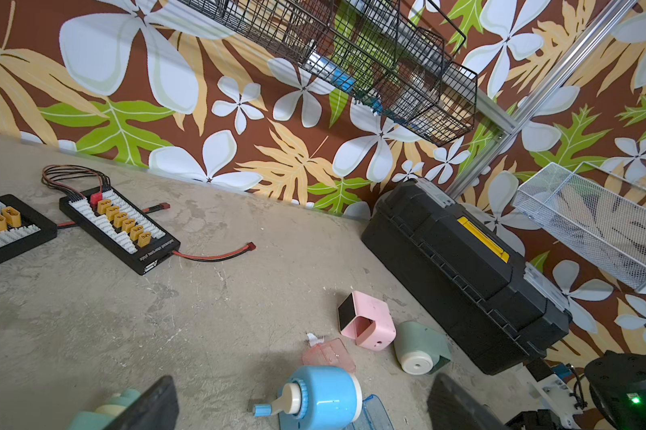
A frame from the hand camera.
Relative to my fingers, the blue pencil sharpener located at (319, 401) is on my right.
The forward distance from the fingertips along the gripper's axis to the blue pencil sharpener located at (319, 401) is 10.4 centimeters.
